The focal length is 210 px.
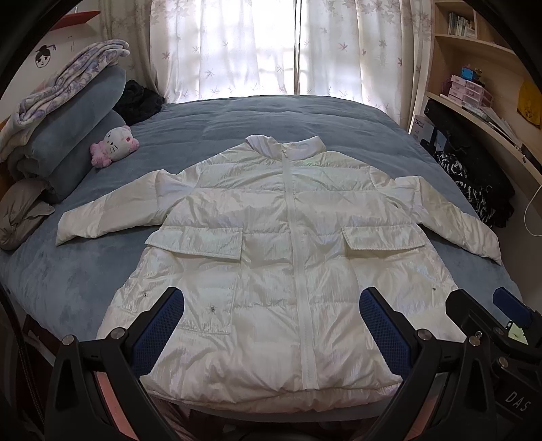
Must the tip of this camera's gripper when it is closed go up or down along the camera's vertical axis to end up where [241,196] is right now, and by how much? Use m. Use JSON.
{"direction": "up", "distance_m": 0.106}

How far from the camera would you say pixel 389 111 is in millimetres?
1086

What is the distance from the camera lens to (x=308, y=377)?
185mm

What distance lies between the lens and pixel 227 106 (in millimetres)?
1021

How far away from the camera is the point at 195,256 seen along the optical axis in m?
0.334

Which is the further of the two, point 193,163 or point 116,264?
point 193,163

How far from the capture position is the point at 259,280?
1.005ft

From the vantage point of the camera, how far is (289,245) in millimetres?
351

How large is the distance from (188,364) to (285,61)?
60.18 inches

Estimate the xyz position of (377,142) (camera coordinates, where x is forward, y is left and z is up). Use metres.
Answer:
(0.704, -0.435, 0.350)

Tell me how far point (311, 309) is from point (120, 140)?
2.961 feet

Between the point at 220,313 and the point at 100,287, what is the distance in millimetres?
272

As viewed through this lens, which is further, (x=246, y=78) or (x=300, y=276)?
(x=246, y=78)

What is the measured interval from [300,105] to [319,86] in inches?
14.25

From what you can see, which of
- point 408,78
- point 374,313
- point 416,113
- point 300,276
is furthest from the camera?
point 416,113

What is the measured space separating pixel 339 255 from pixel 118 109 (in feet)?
4.710

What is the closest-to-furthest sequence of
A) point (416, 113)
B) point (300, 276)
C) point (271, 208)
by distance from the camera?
point (300, 276)
point (271, 208)
point (416, 113)

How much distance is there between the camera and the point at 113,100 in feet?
2.081

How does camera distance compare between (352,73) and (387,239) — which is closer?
(387,239)

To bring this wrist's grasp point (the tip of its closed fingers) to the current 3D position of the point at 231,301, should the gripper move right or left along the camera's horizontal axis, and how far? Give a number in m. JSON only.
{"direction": "left", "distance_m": 0.052}

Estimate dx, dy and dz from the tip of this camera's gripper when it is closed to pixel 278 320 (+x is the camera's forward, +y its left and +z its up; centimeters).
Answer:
(12.1, -1.3, -8.1)

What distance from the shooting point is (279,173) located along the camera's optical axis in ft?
1.681

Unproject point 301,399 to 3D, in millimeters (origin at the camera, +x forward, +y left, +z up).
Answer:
(171, -36, -184)

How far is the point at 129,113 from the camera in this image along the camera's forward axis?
3.087 ft

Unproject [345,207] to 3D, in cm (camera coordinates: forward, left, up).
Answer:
(41.8, -15.9, 4.9)

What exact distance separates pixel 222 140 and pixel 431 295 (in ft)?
2.495

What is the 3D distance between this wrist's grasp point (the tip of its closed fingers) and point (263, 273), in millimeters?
188
